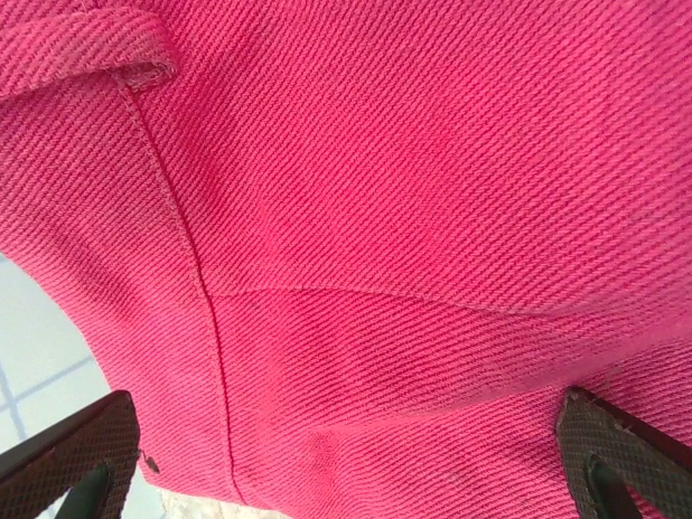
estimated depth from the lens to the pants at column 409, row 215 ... 86 mm
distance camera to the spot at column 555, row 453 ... 95 mm
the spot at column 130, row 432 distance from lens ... 92 mm
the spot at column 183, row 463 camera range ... 128 mm
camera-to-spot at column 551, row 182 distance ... 77 mm
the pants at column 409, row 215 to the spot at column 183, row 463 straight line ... 101 mm
